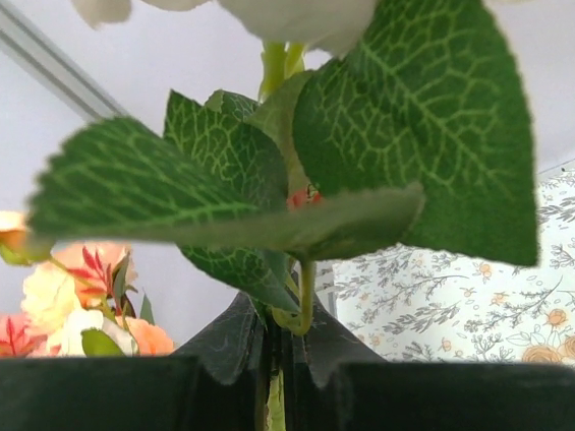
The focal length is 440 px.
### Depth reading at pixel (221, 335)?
Roughly 0.088 metres

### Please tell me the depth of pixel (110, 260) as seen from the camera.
Roughly 0.245 metres

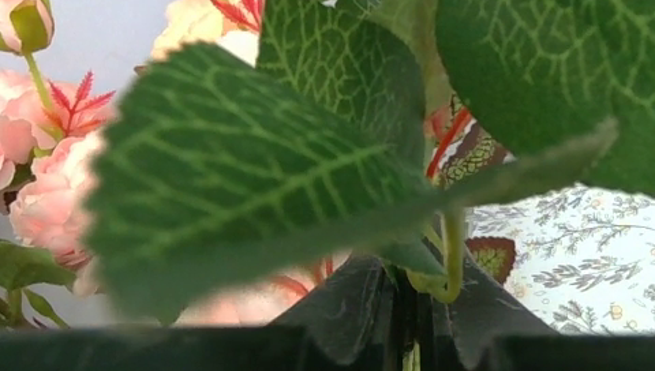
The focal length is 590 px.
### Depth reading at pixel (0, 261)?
Roughly 0.211 metres

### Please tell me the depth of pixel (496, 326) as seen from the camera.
Roughly 0.075 metres

